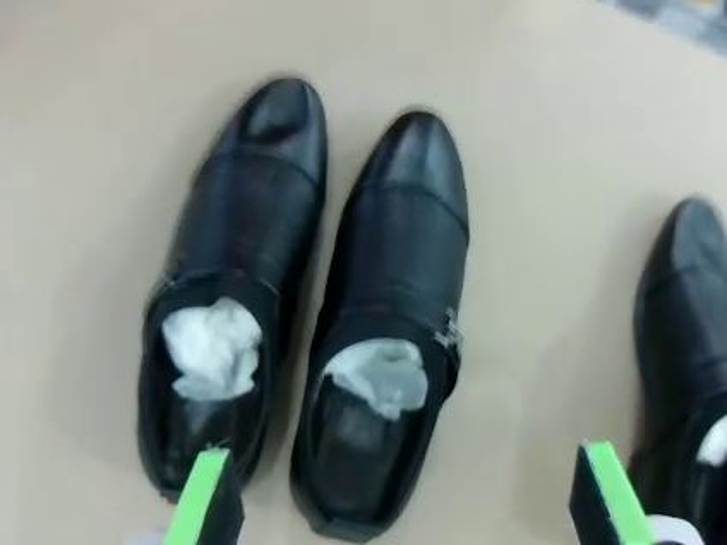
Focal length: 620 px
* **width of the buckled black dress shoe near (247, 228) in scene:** 75 mm
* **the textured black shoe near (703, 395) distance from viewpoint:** 350 mm
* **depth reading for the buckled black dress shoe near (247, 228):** 335 mm
